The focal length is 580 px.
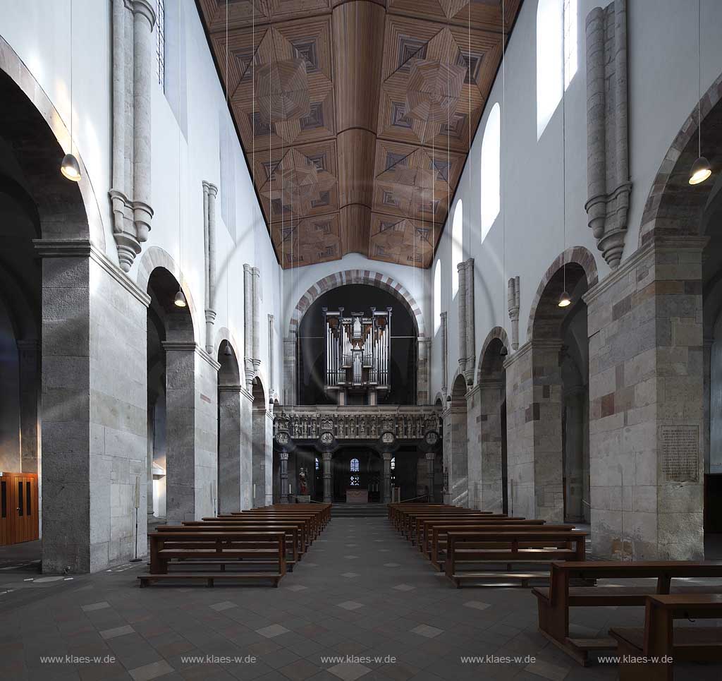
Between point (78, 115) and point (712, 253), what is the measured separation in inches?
504

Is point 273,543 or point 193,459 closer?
point 273,543

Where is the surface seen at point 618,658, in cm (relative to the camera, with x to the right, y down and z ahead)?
(155, 192, 350)

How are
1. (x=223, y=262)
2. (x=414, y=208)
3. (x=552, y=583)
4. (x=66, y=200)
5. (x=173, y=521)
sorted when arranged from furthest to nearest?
1. (x=414, y=208)
2. (x=223, y=262)
3. (x=173, y=521)
4. (x=66, y=200)
5. (x=552, y=583)

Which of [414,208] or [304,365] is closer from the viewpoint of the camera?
[414,208]

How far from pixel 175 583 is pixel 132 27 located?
7678 millimetres

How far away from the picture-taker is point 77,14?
702cm

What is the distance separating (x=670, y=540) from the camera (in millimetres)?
6562

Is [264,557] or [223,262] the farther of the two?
[223,262]

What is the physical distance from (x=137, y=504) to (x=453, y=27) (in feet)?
40.0

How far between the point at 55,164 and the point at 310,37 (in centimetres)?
937

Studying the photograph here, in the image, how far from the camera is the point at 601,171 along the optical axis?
8086 millimetres

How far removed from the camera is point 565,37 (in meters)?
10.3

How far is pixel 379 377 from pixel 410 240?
20.7 feet

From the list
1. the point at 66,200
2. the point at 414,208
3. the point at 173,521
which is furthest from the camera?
the point at 414,208

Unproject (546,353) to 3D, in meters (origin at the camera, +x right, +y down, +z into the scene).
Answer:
(3.70, 0.25, 11.54)

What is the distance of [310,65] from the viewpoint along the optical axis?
14.9m

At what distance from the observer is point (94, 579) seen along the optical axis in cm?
643

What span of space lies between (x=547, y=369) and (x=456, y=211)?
10146 millimetres

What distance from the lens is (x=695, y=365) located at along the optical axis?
6766mm

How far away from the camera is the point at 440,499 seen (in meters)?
24.5

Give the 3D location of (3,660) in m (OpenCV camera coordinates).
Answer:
(-2.38, 2.13, 3.86)

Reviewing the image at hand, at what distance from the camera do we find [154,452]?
21.6 m
